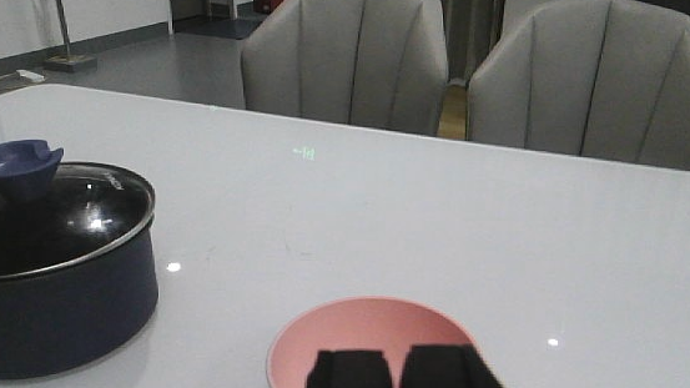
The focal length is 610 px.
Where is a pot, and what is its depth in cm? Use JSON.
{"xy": [70, 266], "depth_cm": 40.6}
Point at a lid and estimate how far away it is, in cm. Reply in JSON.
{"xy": [95, 206], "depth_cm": 46.3}
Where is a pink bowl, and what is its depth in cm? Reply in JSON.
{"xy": [387, 324], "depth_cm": 43.9}
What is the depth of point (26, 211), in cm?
43.4
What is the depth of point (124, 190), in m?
0.492
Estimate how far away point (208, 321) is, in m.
0.499
